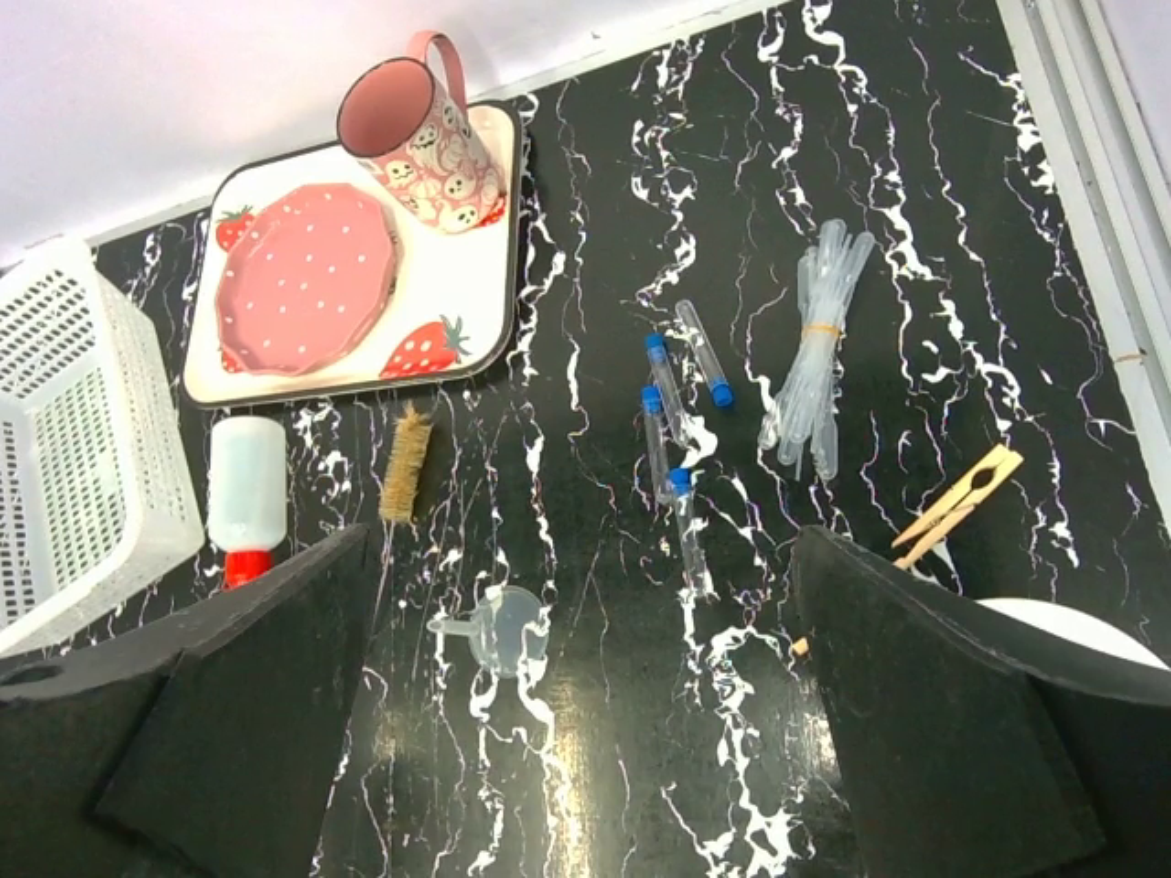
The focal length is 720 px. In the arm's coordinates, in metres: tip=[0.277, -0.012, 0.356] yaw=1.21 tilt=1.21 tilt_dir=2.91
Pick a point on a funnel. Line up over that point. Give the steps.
Funnel: at (494, 622)
Going straight down, the gripper lands at: (774, 636)
Gap right in the picture ≈ -0.199 m
Gap up in the picture ≈ 0.016 m
Picture right, in the arm's axes = (cos(yaw), sin(yaw)) = (cos(1.21), sin(1.21)) = (0.353, 0.936)
Picture up, in the arm's axes = (-sin(yaw), cos(yaw)) = (-0.936, 0.353)
Move = gap right · picture right + gap up · picture up = -0.199 · (0.353, 0.936) + 0.016 · (-0.936, 0.353) = (-0.085, -0.181) m
Goal = tip + move = (0.277, -0.012) + (-0.085, -0.181) = (0.192, -0.193) m
Distance to move = √((-0.085)² + (-0.181)²) = 0.200 m
Lined up already (within 0.02 m)? 0.200 ≥ 0.02, so no
